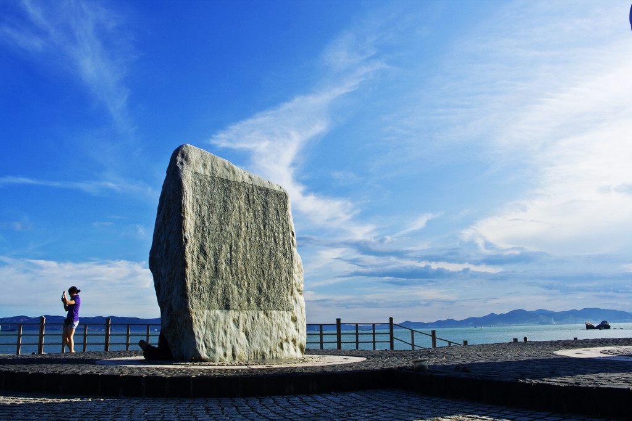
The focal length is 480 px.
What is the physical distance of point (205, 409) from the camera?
490 cm

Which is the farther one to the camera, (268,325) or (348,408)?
(268,325)

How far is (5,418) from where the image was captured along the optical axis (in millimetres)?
4355

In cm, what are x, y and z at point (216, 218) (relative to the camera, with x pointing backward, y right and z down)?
(-919, -188, 15)

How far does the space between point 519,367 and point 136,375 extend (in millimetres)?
5329

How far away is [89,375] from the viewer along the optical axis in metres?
5.97

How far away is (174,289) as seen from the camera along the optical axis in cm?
852

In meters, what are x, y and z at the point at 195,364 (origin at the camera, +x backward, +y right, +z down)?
(-7.96, -1.99, 2.54)

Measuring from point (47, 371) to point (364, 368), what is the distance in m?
4.45

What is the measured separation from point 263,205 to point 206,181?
137 centimetres

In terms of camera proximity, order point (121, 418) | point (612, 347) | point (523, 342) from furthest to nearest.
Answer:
1. point (523, 342)
2. point (612, 347)
3. point (121, 418)

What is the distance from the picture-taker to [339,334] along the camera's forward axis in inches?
587

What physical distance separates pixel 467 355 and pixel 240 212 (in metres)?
5.30

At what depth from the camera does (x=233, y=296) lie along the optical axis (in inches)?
355

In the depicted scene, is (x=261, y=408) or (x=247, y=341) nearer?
(x=261, y=408)

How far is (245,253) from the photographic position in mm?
9438

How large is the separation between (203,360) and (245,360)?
84 cm

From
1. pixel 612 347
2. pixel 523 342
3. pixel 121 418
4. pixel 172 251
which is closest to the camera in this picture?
pixel 121 418

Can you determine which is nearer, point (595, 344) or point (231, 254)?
point (231, 254)

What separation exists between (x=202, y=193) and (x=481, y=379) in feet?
19.4

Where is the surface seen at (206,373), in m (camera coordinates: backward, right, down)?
(-6.38, -1.44, 2.16)

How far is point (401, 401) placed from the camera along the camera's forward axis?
534 centimetres

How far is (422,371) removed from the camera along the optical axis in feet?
20.5
